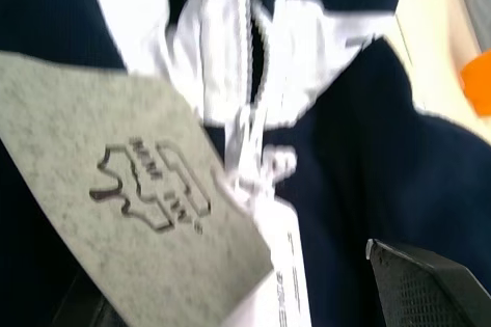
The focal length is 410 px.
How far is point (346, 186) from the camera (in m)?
0.168
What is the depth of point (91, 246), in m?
0.070
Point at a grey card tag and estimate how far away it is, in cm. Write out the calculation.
Location: (110, 150)
Edges: (59, 65), (217, 326)
Apparent size = sqrt((217 - 59)**2 + (326 - 65)**2) = 305 px
True size ~ 6.2 cm
Distance = focal length * true size / apparent size = 410 * 6.2 / 305 = 8.3 cm
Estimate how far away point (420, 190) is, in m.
0.152
